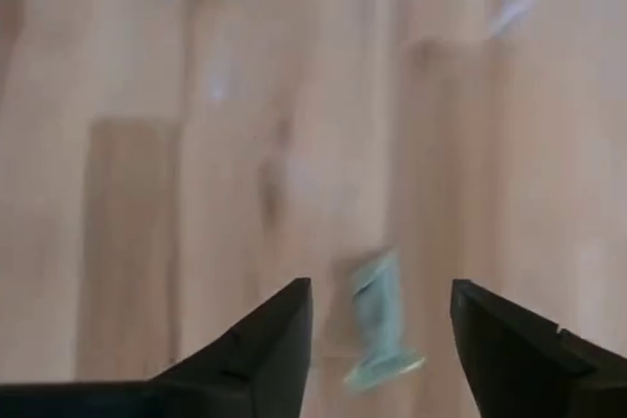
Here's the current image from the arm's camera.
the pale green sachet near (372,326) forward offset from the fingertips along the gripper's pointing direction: 0.050 m.
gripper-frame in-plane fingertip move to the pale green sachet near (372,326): 0.001 m to the left, then 0.045 m down.
